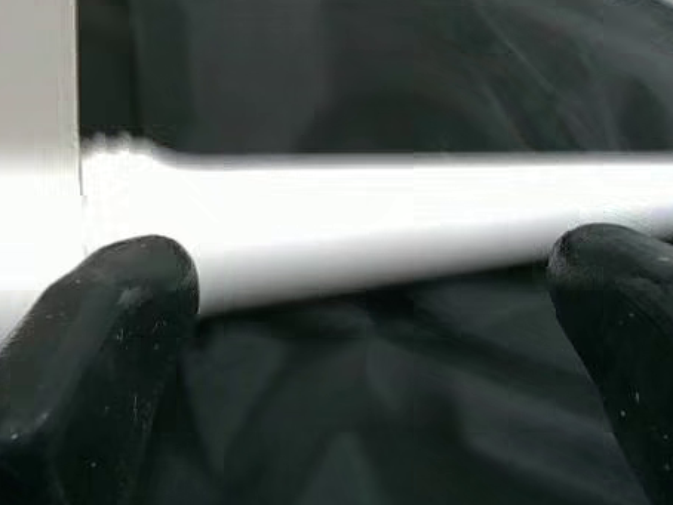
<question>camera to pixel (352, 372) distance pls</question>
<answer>13.7 cm</answer>
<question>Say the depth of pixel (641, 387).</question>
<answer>7.7 cm</answer>
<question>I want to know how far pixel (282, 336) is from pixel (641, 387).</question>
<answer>8.0 cm</answer>
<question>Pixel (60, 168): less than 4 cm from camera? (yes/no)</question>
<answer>no</answer>
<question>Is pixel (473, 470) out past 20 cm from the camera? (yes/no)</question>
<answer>no</answer>
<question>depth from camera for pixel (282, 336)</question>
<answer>13.9 cm</answer>
